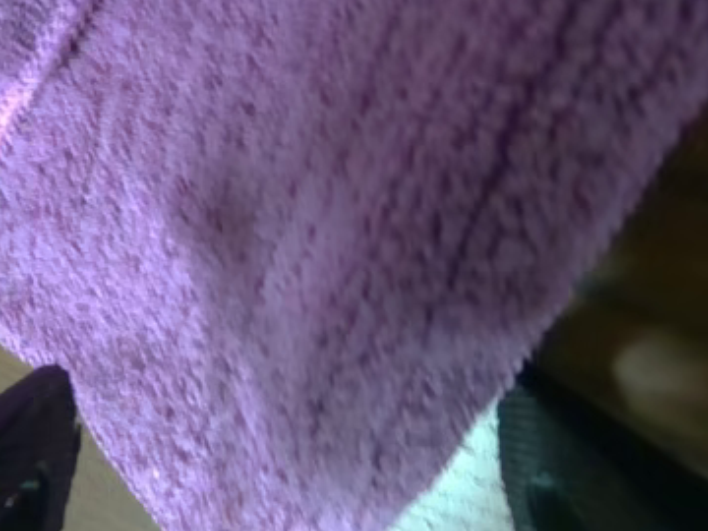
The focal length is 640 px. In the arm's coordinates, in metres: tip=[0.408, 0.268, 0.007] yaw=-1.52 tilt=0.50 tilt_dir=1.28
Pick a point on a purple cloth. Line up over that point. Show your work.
Purple cloth: at (242, 89)
Going straight down, the gripper lands at: (290, 402)
Offset right in the image ≈ -0.014 m
Offset up in the image ≈ 0.046 m
Image right, in the arm's axes = (cos(yaw), sin(yaw)) = (cos(-1.52), sin(-1.52)) = (0.051, -0.999)
Image up, in the arm's axes = (-sin(yaw), cos(yaw)) = (0.999, 0.051)
Move = offset right × image right + offset up × image up = -0.014 × (0.051, -0.999) + 0.046 × (0.999, 0.051) = (0.045, 0.016) m
Target = tip + move = (0.408, 0.268) + (0.045, 0.016) = (0.453, 0.284) m
Distance to move = √(0.045² + 0.016²) = 0.048 m
Lined up before the move (within 0.02 m)? 0.048 ≥ 0.02, so no
